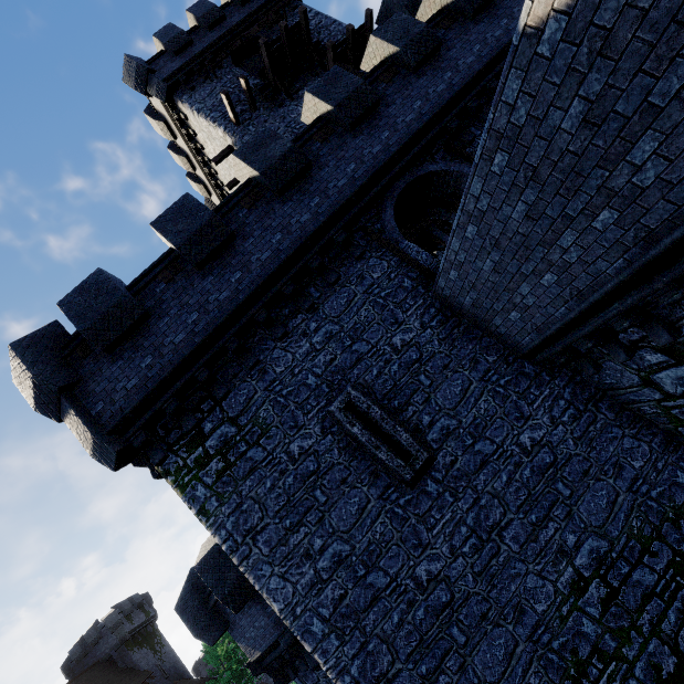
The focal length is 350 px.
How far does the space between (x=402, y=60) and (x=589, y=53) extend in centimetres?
977

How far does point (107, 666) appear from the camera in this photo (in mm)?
40767

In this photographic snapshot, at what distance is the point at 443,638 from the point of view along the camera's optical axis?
6716 millimetres

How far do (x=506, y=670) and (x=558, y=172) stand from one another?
27.4 feet

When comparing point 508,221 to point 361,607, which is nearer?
point 508,221

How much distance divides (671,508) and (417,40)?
13.8 m

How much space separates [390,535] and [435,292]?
5573 mm

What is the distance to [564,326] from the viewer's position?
20.7 ft

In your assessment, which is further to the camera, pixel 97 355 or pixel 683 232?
pixel 97 355

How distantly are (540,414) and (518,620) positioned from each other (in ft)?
13.0

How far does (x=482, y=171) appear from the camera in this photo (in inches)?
199

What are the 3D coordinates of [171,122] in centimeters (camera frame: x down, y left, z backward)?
(-1287, 996, -2069)

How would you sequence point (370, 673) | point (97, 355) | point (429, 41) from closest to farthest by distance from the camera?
point (370, 673)
point (97, 355)
point (429, 41)

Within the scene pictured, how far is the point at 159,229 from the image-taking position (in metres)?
9.24

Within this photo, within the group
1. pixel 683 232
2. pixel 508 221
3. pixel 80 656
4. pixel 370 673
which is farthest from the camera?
pixel 80 656

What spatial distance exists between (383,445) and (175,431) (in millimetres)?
4965

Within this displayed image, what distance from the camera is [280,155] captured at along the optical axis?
9.71 m

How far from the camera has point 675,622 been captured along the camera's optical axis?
647cm

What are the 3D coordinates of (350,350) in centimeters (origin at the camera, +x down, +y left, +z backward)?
(22, -22, -873)

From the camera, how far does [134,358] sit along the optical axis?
8.67 meters

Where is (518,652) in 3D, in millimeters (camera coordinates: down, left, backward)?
(5736, -3266, -6542)

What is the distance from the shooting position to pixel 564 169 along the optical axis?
4216 millimetres
